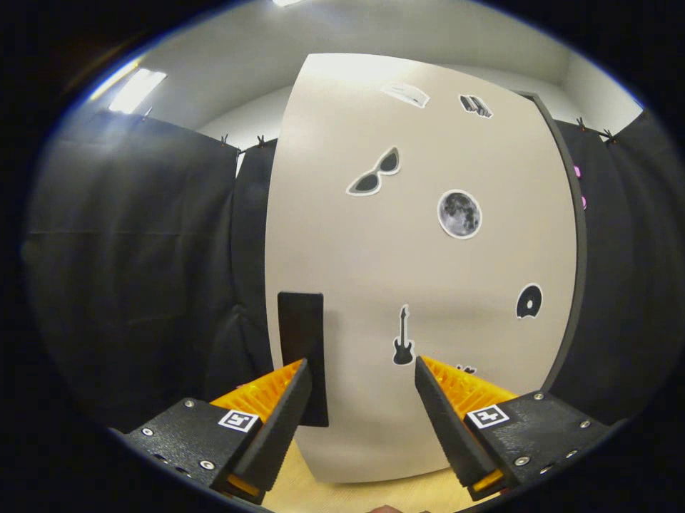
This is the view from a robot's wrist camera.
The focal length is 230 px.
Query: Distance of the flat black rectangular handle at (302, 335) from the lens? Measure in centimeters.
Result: approx. 15.4 cm
